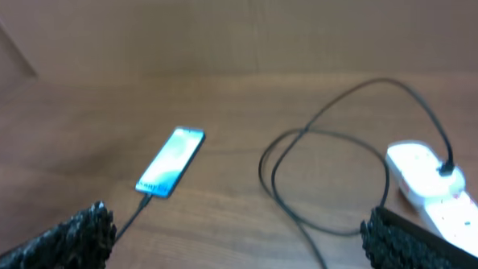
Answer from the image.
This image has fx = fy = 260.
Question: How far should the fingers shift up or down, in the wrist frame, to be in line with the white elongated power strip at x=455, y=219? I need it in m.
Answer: down by 0.171

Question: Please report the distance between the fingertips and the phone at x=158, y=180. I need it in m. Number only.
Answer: 0.414

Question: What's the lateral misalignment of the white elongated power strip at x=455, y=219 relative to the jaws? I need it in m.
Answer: right by 0.263

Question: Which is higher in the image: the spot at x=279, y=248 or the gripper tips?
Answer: the gripper tips

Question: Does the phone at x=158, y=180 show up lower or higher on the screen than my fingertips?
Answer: higher

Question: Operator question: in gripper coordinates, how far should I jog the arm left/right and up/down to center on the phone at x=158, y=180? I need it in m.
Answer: left by 0.155, then down by 0.221

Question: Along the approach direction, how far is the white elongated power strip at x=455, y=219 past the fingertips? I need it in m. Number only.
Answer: 0.173

